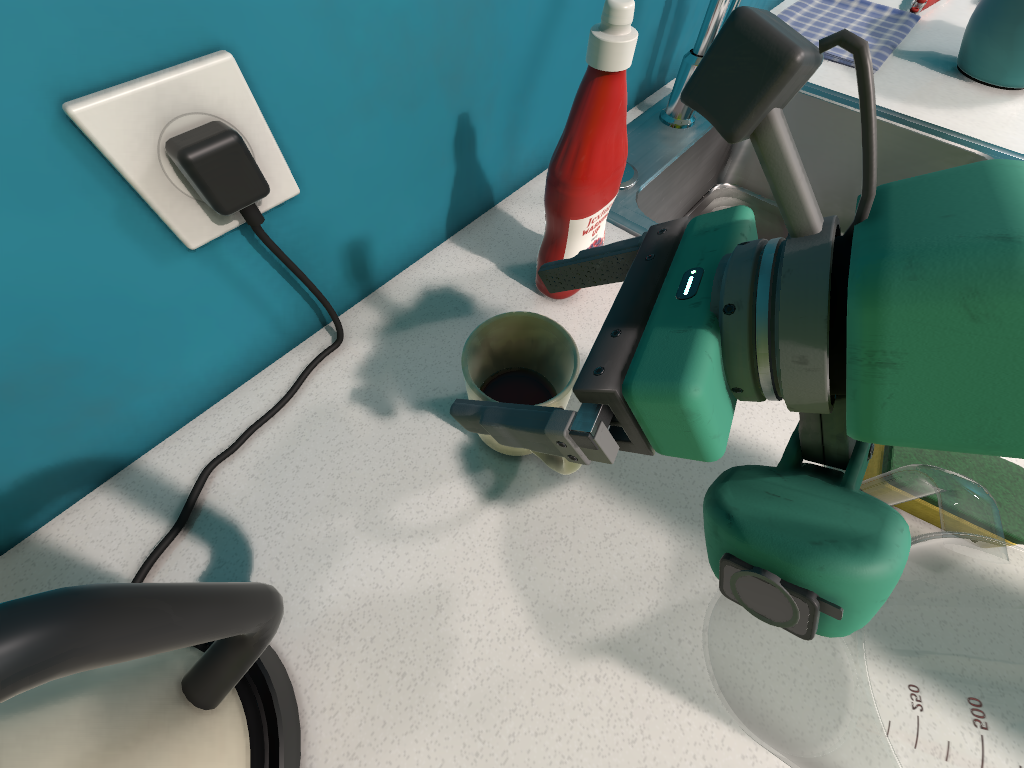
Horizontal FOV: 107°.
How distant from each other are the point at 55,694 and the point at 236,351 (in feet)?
0.77

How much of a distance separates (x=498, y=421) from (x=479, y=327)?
0.332ft

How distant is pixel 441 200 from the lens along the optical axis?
1.328 feet

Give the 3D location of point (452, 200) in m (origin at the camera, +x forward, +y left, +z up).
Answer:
(0.417, 0.065, 0.202)

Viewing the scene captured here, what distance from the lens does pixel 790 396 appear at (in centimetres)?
13.0

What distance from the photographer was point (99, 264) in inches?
8.81

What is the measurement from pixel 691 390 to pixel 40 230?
32.4 cm

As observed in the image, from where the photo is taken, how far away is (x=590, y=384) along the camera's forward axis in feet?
0.48

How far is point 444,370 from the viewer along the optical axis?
0.36m

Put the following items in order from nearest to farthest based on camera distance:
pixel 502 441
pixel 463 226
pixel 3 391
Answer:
pixel 502 441 → pixel 3 391 → pixel 463 226

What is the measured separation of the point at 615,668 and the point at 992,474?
32.1 cm

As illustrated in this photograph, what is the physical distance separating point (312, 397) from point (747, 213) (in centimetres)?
34.4

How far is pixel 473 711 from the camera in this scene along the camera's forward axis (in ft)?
0.78

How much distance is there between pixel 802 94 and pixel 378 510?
0.91 m

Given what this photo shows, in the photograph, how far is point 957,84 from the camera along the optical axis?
668 millimetres

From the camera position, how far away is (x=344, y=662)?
24.8 cm

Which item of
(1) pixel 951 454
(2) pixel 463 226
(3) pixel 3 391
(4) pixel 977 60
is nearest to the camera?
(3) pixel 3 391

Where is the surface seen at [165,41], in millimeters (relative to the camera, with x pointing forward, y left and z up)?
(193, 176, 174)

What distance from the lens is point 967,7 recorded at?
0.85 meters

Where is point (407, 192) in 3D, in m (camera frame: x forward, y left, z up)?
(0.364, 0.100, 0.184)

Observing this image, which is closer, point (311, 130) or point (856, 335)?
point (856, 335)

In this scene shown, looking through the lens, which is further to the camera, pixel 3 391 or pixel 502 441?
pixel 3 391
